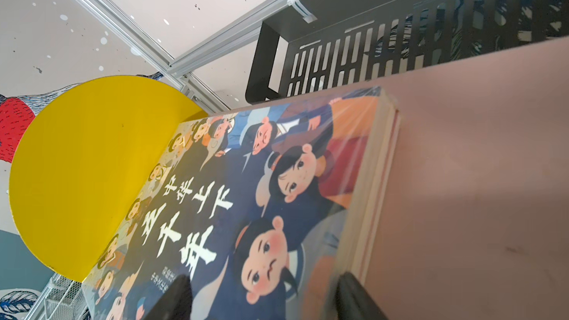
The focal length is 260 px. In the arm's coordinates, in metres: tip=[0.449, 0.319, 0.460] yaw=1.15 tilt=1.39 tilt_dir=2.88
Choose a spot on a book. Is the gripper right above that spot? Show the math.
Book: pixel (254, 213)
Where the gripper would land: (280, 295)
Error right in the picture ≈ -0.013 m
Error up in the picture ≈ 0.039 m
Picture right, in the arm's axes = (cos(yaw), sin(yaw)) = (cos(1.15), sin(1.15)) = (0.408, 0.913)
Picture up, in the arm's axes = (-sin(yaw), cos(yaw)) = (-0.913, 0.408)
Move = error right · picture right + error up · picture up = -0.013 · (0.408, 0.913) + 0.039 · (-0.913, 0.408) = (-0.041, 0.004) m
Target = tip + move = (0.449, 0.319) + (-0.041, 0.004) = (0.408, 0.323) m
Distance to move = √((-0.041)² + 0.004²) = 0.041 m
Lined up (within 0.02 m)? 0.041 ≥ 0.02, so no
